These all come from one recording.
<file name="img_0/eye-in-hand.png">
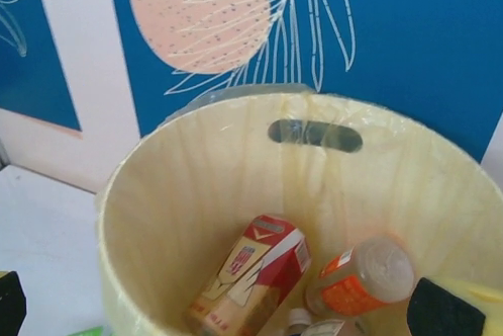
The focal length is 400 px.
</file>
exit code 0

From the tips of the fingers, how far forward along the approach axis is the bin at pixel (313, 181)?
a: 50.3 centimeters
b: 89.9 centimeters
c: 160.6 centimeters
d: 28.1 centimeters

d

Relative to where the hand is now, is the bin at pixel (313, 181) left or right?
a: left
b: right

b

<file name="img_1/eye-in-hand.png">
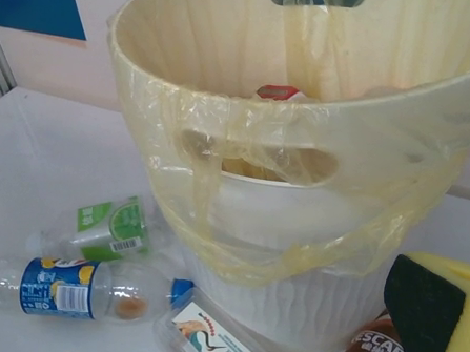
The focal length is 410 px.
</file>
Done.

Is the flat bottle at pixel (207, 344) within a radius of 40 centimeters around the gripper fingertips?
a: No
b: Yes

b

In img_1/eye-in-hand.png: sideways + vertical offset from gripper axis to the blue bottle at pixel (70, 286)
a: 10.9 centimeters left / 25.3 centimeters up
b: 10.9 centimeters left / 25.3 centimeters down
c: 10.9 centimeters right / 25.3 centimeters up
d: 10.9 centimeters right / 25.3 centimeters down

b

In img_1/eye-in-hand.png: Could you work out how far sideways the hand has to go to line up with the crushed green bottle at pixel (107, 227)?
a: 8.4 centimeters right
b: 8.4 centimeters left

b

